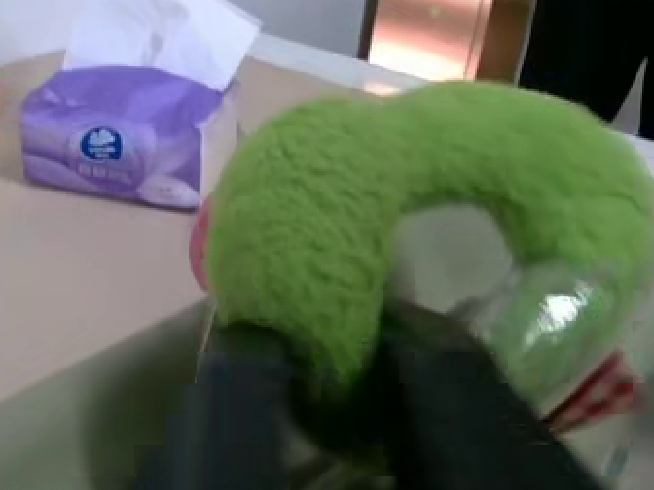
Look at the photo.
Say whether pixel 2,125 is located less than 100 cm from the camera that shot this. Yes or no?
yes
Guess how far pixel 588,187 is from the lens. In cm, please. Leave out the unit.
10
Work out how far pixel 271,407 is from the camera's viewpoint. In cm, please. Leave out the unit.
7
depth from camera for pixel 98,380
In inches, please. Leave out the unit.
4
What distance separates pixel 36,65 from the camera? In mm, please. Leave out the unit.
673
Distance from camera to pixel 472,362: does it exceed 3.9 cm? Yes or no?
yes
